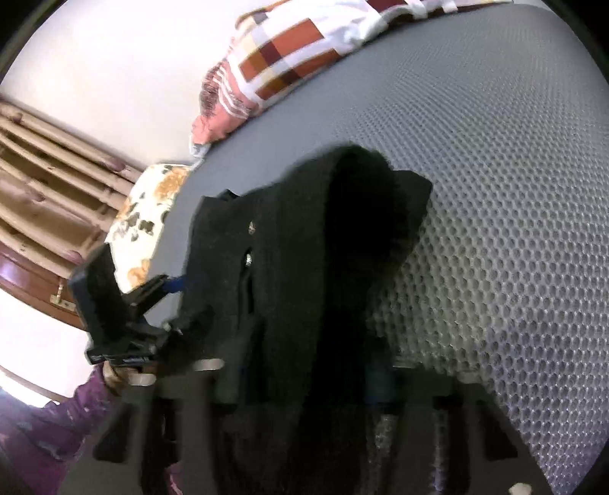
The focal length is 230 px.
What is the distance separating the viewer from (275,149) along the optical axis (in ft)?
0.977

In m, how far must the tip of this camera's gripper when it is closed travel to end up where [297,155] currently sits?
0.191

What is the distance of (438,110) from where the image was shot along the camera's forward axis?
13.2 centimetres

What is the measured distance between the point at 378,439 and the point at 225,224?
0.626ft

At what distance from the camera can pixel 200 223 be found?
228 mm

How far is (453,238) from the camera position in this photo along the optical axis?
0.103m

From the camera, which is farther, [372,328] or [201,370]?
[372,328]

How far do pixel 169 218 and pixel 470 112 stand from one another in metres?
0.846

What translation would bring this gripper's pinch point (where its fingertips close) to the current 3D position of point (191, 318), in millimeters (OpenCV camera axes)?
(-101, 17, 58)

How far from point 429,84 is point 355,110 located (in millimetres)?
85

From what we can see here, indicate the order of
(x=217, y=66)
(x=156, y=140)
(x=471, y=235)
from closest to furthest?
(x=471, y=235), (x=217, y=66), (x=156, y=140)

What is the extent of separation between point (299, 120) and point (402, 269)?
0.263 meters

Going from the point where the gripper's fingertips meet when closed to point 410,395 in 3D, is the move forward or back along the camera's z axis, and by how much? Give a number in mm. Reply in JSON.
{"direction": "back", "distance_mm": 72}

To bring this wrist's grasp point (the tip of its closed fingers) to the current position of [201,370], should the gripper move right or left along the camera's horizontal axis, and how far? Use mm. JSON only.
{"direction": "left", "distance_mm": 38}

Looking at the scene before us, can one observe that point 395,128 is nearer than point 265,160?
Yes

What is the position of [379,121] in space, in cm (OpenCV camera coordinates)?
(6.7, -12.0, 17.4)

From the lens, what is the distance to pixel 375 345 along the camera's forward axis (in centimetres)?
8.9

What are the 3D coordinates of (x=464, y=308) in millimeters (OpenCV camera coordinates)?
(75, 24, 89)

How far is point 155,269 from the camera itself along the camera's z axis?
23.50 inches

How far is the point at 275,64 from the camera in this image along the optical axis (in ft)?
0.984

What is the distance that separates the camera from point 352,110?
20.9 centimetres

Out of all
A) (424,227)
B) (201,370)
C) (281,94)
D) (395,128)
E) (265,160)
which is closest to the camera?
(201,370)

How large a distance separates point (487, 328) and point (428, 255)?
0.050 metres

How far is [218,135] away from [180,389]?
2.028 feet

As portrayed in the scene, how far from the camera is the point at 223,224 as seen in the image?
19.3 centimetres

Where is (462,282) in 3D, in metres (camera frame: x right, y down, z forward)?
(0.077, 0.012, 0.094)

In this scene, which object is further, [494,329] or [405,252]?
[405,252]
